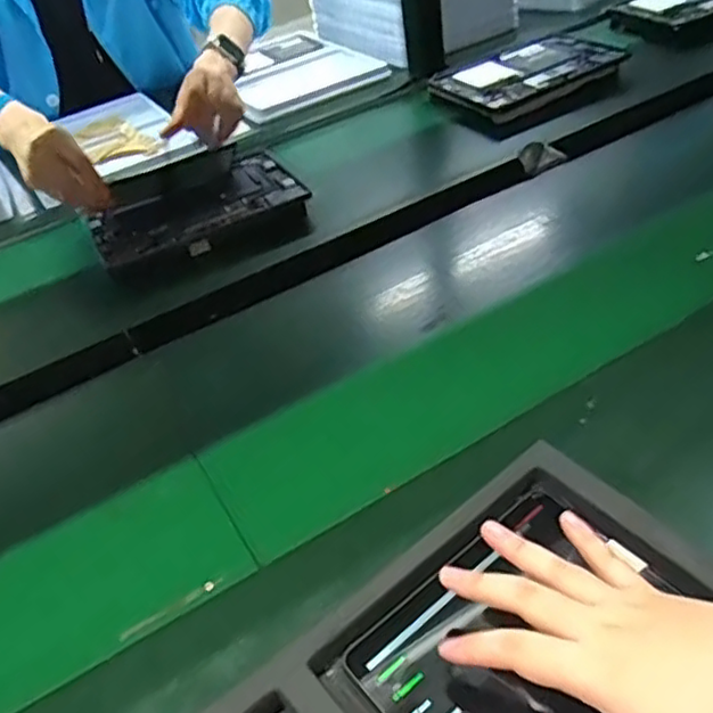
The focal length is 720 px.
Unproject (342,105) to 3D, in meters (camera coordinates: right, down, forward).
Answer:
(-0.022, -0.386, 1.110)

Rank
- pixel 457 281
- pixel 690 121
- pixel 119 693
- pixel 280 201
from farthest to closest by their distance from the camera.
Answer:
pixel 457 281 → pixel 690 121 → pixel 280 201 → pixel 119 693

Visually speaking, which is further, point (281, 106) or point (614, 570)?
point (281, 106)

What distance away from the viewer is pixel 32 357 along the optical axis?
2.905 ft

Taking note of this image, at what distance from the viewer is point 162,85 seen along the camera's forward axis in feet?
4.28

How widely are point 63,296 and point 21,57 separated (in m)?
0.54

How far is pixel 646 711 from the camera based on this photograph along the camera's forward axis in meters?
0.31

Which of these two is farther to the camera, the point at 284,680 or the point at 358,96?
the point at 358,96

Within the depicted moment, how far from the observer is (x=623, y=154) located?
53.92 inches

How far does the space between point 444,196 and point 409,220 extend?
0.05 metres

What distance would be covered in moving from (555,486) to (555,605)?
11.0 centimetres

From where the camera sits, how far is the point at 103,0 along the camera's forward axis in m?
1.18

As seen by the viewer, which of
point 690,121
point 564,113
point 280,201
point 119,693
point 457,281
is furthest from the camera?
point 457,281

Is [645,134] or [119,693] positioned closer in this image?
[119,693]

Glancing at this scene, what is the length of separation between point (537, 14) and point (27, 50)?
88.8 cm

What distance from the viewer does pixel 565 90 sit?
1.04 meters

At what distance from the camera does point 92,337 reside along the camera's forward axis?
893mm

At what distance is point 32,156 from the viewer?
31.86 inches

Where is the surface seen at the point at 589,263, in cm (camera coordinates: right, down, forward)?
(24.3, -9.7, 75.5)

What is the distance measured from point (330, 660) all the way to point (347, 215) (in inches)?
33.78

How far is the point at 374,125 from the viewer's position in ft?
3.65

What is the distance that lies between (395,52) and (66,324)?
715mm

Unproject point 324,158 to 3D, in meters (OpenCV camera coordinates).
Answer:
(-0.051, -0.312, 1.140)
